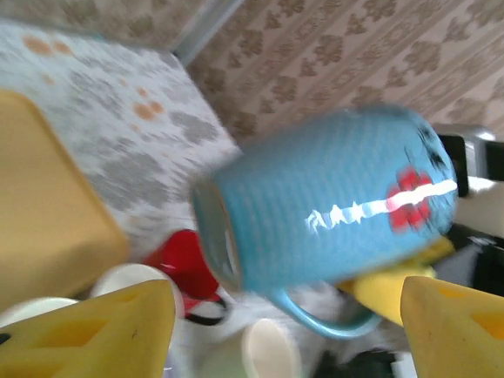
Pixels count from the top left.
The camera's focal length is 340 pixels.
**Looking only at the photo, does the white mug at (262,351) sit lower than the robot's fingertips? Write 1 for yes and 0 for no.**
1

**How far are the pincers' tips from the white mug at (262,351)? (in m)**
0.361 m

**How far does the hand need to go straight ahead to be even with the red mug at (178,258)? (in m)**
0.277 m

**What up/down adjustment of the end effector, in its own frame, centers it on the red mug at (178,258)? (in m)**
0.225 m down

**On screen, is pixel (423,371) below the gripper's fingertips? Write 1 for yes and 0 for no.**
1

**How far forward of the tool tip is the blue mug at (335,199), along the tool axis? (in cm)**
4.4 cm

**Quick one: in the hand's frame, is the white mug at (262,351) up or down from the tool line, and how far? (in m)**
0.300 m down

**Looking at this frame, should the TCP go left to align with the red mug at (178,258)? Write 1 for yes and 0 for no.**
1

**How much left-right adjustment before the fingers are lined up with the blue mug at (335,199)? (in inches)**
0.7 in right

